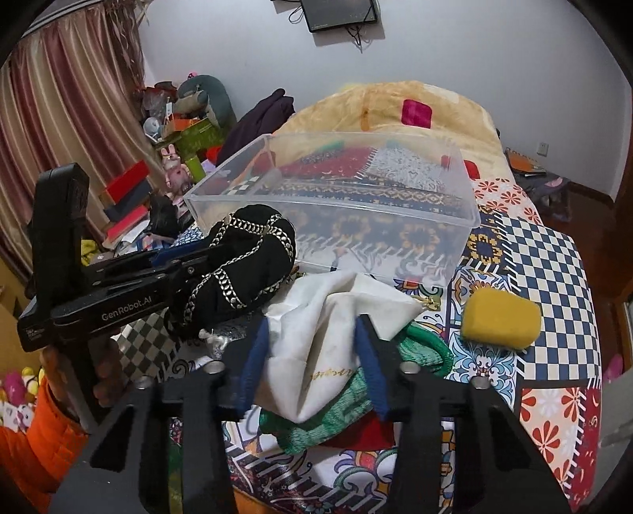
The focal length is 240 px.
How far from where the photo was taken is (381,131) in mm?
531

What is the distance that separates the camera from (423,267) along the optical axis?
17.2 cm

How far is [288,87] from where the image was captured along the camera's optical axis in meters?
1.30

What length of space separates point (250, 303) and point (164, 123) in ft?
6.39

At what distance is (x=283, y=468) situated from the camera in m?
0.11

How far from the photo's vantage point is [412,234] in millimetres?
153

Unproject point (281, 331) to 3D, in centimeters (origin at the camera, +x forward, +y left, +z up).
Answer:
(10.6, 1.3, -3.1)

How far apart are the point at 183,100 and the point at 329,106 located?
143.9cm

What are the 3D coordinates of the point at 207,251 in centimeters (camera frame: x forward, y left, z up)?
(16.6, 7.3, 0.8)

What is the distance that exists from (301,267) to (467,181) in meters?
0.17

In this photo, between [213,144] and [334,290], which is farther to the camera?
[213,144]

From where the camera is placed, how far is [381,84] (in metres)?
0.59

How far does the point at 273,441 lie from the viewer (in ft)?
0.41

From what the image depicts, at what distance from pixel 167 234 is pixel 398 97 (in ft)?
2.71

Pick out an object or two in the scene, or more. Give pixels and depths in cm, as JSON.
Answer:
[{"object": "yellow sponge", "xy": [500, 318], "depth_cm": 12.2}, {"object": "white cloth bag", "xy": [328, 328], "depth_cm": 11.0}]

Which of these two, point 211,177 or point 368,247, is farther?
point 211,177

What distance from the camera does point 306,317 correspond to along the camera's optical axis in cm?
10.9

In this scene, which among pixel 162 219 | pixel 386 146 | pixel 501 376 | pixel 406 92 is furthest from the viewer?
pixel 162 219
